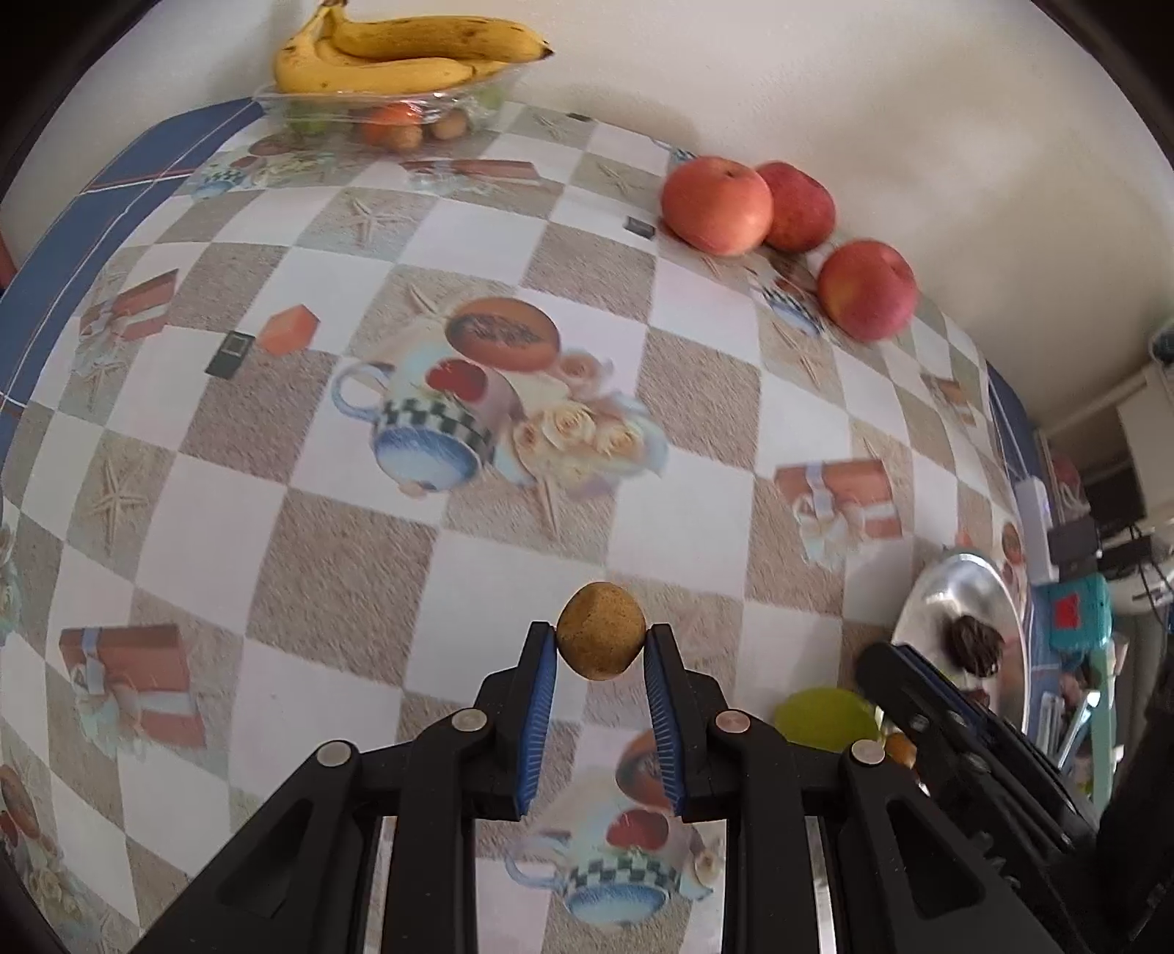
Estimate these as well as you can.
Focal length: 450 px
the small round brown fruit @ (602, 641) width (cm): 2.3
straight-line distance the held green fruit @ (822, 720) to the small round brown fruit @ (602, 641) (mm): 117
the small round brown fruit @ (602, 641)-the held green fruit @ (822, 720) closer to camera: small round brown fruit
